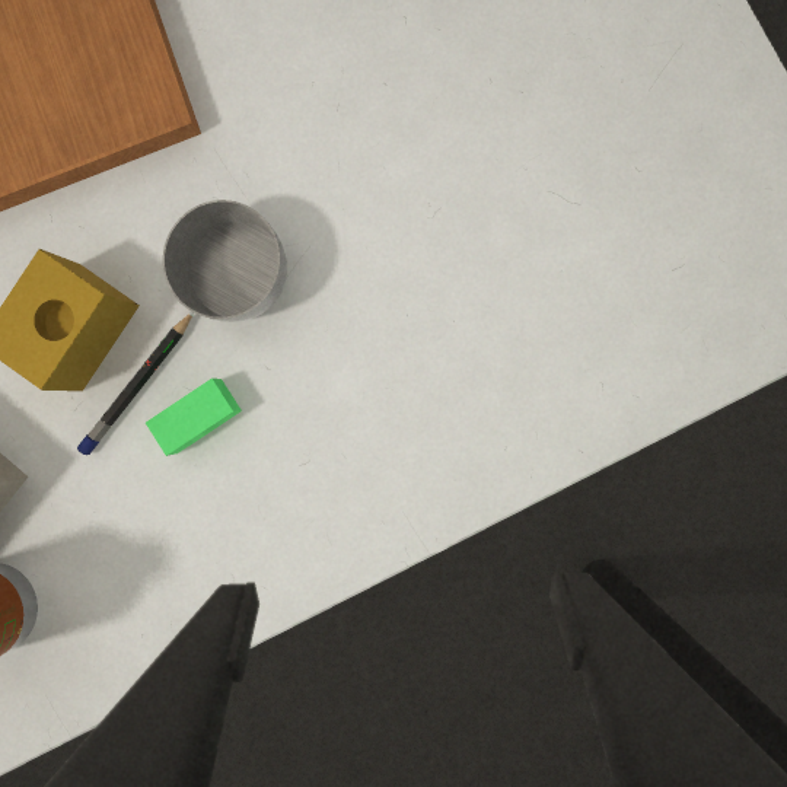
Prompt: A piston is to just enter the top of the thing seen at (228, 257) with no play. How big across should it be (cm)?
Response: 7.7

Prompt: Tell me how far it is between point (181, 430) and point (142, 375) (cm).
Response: 5.2

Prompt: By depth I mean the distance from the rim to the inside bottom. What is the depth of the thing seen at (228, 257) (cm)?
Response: 3.3

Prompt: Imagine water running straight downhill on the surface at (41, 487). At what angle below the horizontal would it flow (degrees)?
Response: 0

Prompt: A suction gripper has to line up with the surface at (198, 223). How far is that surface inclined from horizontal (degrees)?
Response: 84

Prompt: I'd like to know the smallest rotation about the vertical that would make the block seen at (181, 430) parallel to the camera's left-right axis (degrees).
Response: 33

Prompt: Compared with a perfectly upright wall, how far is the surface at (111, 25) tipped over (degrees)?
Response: 90

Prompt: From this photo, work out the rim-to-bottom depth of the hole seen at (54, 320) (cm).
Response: 1.1

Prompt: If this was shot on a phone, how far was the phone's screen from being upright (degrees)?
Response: 86

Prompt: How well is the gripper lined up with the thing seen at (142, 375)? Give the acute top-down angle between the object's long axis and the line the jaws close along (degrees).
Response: 49

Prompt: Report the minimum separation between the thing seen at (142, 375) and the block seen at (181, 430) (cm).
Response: 2.3

